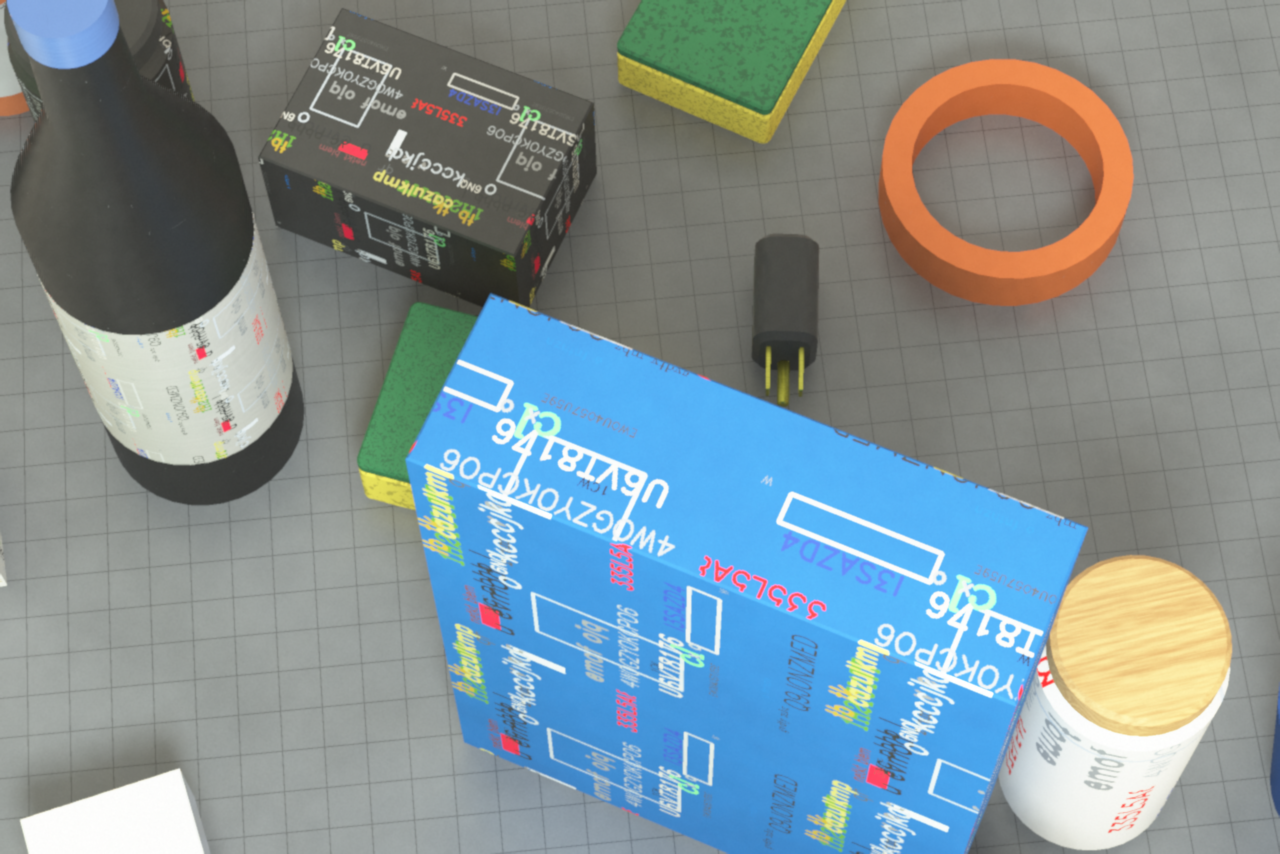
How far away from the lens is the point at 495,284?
1105 millimetres

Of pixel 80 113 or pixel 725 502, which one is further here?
pixel 80 113

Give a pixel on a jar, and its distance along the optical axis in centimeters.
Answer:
(1117, 702), 91.1 centimeters

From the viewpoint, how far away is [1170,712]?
90.9 cm

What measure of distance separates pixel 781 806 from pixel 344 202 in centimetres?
30.2

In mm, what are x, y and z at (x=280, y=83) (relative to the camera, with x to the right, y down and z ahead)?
(-148, -141, 1173)

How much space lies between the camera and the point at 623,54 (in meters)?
1.147

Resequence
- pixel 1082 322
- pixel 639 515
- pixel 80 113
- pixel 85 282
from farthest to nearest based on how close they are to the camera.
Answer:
pixel 1082 322, pixel 85 282, pixel 80 113, pixel 639 515

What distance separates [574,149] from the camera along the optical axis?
1102 millimetres

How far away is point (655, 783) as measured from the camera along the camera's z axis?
998mm

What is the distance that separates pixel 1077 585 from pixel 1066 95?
28.3 cm

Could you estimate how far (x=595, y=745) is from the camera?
988mm

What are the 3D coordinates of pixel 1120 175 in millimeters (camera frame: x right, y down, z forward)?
(190, -99, 1126)

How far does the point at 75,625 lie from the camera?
107.7 centimetres

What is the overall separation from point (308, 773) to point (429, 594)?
8.2cm

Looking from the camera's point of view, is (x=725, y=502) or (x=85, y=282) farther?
(x=85, y=282)

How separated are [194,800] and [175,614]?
76 millimetres

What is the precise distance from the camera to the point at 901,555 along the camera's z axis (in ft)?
2.630
